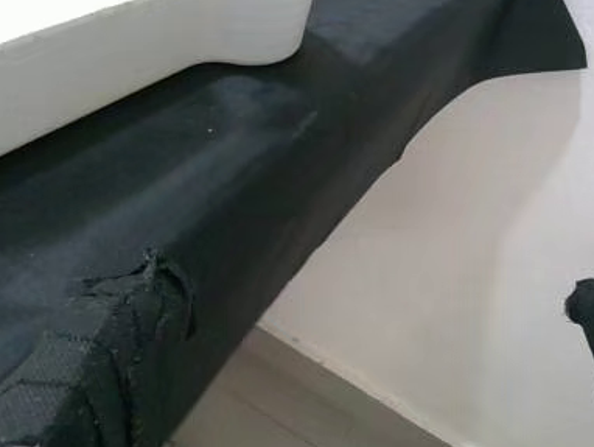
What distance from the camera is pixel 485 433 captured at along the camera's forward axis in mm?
927

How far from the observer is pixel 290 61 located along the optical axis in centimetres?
28.2

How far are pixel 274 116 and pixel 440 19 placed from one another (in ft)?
0.525

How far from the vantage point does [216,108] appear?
0.796ft

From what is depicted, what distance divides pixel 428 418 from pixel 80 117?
865 mm

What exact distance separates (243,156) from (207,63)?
62 mm

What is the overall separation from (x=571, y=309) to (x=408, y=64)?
243mm

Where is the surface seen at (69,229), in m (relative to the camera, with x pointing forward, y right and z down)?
(0.186, -0.064, 0.002)

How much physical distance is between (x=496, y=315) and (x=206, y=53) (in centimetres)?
60.5

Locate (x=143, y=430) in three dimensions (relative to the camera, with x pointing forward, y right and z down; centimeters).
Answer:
(8.4, -1.9, 2.7)

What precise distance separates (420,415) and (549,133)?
549 millimetres

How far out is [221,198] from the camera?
0.211m

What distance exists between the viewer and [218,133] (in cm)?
23.1

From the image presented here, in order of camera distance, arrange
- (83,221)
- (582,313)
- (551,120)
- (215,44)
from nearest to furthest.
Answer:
(582,313), (83,221), (215,44), (551,120)

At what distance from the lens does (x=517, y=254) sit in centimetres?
68.5

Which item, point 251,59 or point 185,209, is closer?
point 185,209

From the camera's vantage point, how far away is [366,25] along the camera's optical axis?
1.057 feet

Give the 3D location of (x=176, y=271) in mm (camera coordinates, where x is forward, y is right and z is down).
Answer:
(106, -19, 8)

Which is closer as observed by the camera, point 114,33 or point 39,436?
point 39,436

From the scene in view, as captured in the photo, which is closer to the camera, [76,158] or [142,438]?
[142,438]

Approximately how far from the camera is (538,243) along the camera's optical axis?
2.170 ft

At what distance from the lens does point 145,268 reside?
10.1 cm

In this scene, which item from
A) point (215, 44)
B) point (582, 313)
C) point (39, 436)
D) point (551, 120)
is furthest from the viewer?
point (551, 120)
